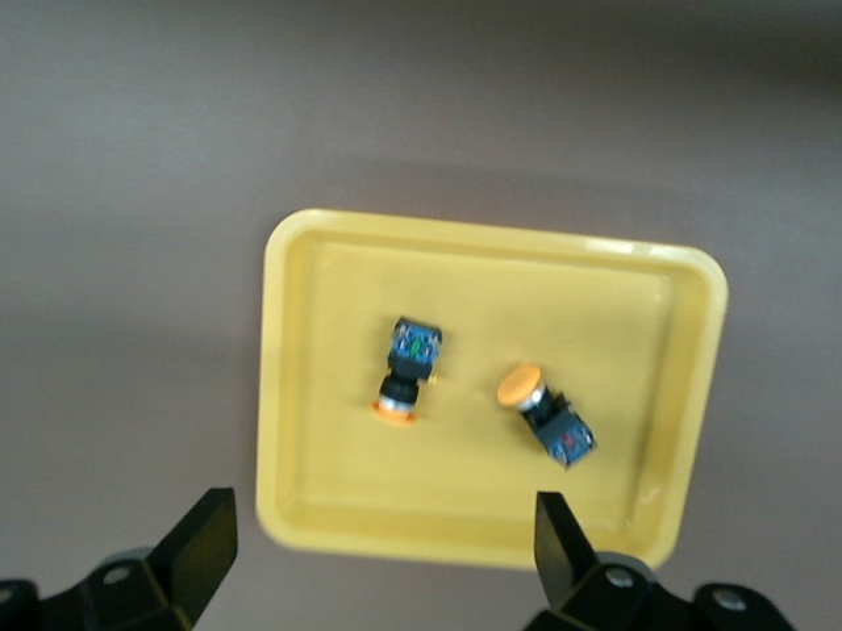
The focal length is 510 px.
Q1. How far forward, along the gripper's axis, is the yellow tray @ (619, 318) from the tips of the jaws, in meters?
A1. 0.237

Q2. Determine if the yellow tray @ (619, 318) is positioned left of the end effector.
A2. Nope

